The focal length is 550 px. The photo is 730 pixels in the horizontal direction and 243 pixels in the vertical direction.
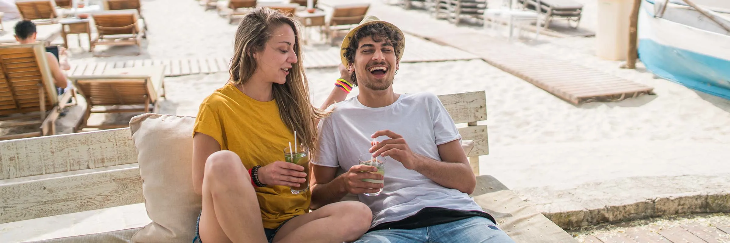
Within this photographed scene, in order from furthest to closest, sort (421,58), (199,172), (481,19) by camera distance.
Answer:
(481,19) > (421,58) > (199,172)

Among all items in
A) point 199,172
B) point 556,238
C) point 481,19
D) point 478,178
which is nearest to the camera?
point 199,172

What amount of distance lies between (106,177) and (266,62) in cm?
95

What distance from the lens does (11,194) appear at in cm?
240

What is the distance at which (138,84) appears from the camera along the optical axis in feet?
18.4

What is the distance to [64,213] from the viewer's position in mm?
2484

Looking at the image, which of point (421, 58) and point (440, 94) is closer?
point (440, 94)

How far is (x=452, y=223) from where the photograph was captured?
2.27 metres

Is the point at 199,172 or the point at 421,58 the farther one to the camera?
the point at 421,58

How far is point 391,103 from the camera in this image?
8.54 feet

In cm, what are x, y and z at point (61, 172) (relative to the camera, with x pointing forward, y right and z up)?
(251, -138, -23)

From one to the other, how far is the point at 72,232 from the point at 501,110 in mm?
4828

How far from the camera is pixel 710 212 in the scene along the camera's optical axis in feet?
10.6

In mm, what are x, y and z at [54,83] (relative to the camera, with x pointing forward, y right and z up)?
(5715, -3225, 393)

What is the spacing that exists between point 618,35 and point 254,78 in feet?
27.4

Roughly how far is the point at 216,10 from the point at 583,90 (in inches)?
424

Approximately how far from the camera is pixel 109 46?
1047cm

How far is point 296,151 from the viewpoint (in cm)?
210

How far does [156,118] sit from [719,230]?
2.99 meters

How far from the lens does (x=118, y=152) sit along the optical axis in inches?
101

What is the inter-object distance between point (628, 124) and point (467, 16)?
367 inches

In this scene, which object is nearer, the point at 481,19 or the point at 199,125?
the point at 199,125

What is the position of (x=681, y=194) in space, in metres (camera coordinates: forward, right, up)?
(3.20, 1.84, -0.43)
